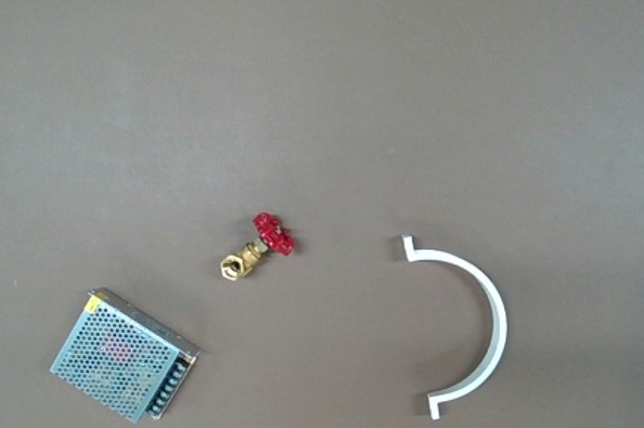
Find the real distance, not the image one, between the white curved bracket at (417,256) and the red-handled brass valve at (274,238). Measure in mm. Digits only.
147
Can I get the width of the metal box, in mm? Digits only.
127
